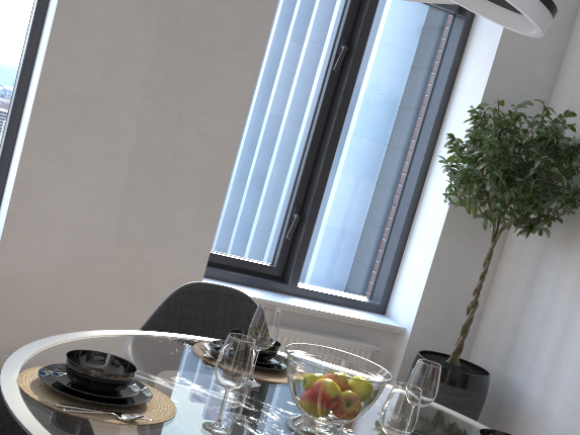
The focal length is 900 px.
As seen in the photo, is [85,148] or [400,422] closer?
[400,422]

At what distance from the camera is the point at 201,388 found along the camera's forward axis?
2.30 meters

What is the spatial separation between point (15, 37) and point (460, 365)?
2.83 meters

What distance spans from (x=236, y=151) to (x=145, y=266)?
74 centimetres

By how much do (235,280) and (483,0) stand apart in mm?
3015

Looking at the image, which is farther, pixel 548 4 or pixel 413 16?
pixel 413 16

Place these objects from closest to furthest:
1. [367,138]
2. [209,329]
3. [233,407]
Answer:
[233,407] < [209,329] < [367,138]

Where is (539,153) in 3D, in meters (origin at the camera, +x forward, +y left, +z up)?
(4.35, -1.21, 0.31)

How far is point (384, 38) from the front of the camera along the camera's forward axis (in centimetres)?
528

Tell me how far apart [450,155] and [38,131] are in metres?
2.30

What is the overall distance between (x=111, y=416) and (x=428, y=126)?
3817mm

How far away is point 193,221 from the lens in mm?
4579

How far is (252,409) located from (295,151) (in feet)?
10.1

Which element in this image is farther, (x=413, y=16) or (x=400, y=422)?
(x=413, y=16)

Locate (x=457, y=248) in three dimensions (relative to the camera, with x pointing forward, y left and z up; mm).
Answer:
(5165, -969, -178)

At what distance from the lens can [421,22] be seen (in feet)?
17.6

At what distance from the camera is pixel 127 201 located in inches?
175

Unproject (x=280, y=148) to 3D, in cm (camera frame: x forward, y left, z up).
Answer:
(518, 5, 39)

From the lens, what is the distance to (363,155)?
5.37 m

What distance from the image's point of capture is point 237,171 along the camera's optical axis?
16.8 ft

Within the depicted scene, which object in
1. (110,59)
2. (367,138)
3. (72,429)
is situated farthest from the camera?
(367,138)

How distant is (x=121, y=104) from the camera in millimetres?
4358

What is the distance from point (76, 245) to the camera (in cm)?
440
